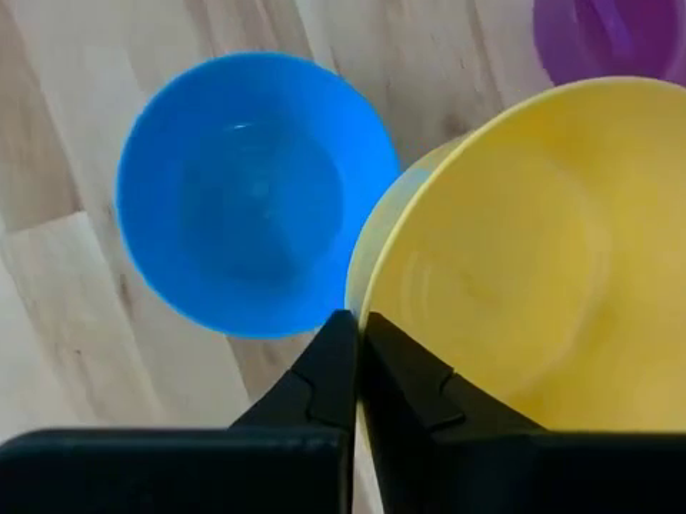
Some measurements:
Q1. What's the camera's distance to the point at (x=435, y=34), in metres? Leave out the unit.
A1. 0.251

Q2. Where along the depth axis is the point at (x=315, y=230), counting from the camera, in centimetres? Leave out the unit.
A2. 24.2

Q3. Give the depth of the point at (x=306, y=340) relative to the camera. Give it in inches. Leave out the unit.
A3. 9.8

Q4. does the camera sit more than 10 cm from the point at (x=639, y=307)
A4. Yep.

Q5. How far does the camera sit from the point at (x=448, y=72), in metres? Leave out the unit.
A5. 0.254

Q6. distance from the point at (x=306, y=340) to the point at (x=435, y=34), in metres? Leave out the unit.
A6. 0.178

